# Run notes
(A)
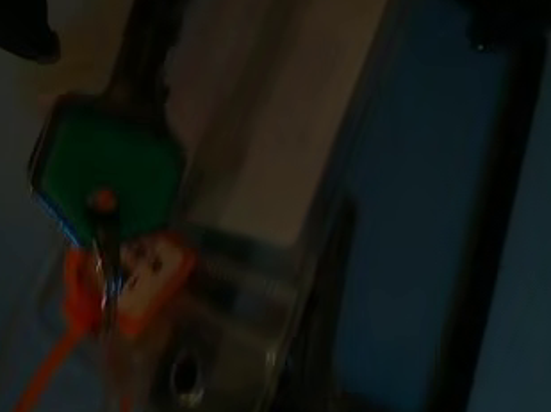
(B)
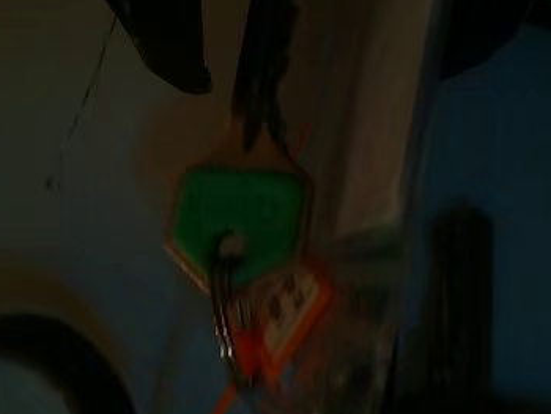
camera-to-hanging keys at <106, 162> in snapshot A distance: 0.089 m
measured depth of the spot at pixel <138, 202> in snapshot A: 0.092 m
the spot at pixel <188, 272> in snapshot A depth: 0.102 m
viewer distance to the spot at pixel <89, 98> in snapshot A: 0.089 m
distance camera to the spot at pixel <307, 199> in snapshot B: 0.087 m
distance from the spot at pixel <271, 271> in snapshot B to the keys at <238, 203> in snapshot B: 0.010 m
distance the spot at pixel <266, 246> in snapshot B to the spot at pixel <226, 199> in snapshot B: 0.009 m
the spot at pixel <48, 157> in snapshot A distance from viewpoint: 0.085 m
